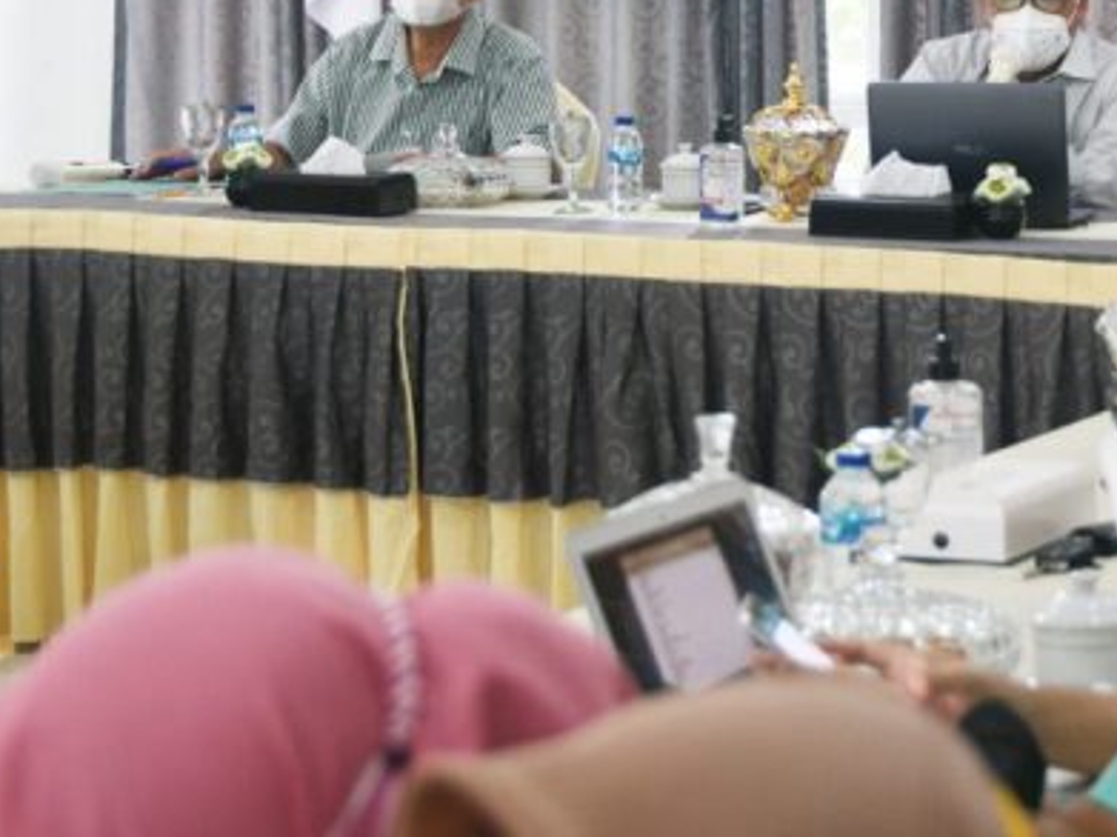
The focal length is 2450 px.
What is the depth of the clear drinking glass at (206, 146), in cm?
509.0
